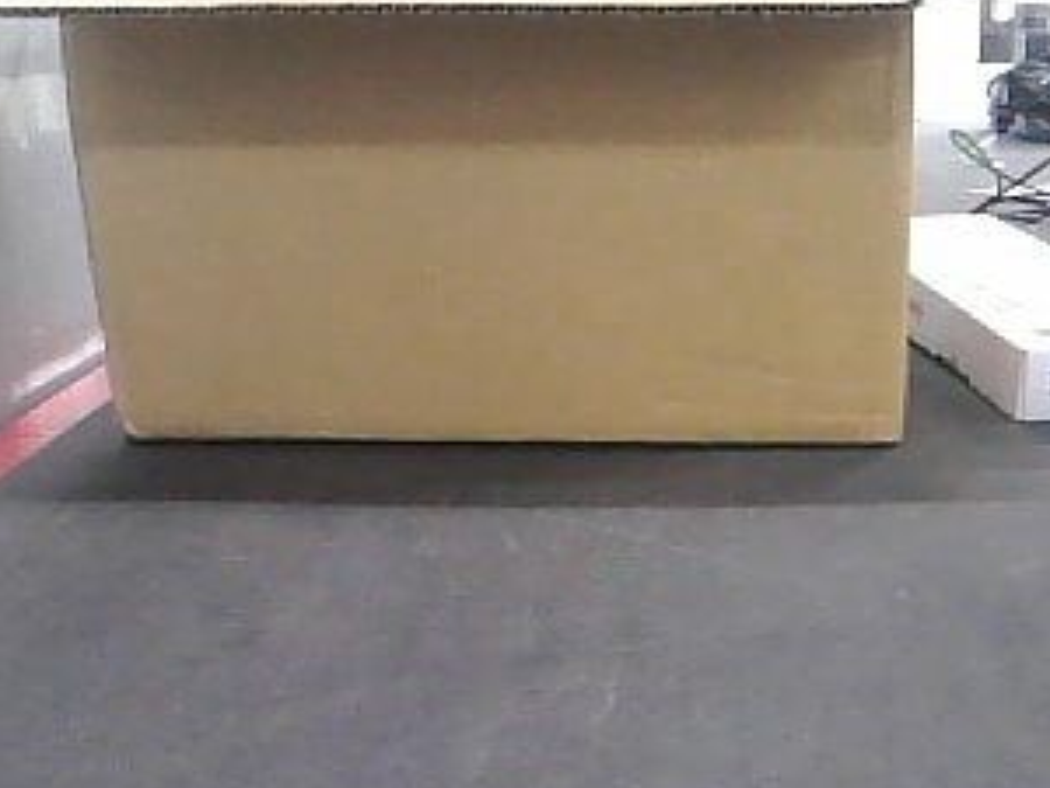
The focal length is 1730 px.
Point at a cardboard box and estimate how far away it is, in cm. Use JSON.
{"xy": [397, 215], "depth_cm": 95.1}
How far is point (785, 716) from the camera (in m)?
0.635
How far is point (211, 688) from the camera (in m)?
0.664
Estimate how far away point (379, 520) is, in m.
0.871
